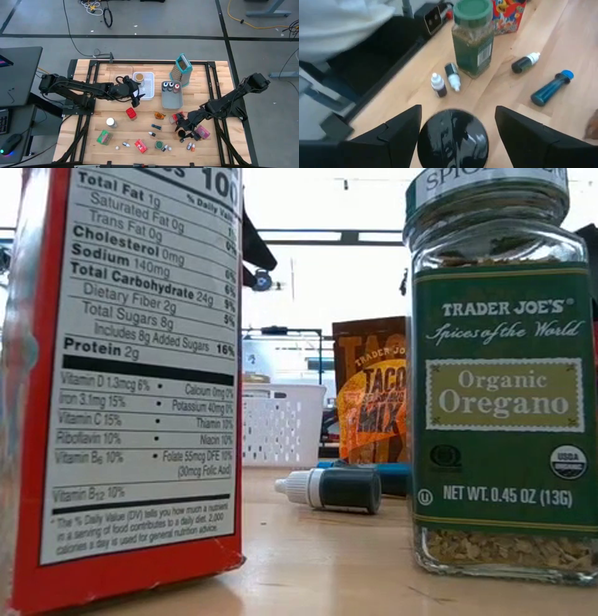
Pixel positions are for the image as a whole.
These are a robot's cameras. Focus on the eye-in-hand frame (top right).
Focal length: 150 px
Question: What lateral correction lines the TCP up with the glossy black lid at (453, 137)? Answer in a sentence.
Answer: That's 0.7 centimeters left.

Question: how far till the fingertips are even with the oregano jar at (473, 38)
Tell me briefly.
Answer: About 8.9 centimeters, forward only.

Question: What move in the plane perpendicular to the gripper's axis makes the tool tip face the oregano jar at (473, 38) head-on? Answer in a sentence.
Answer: I'd say 1.9 centimeters right and 4.5 centimeters up.

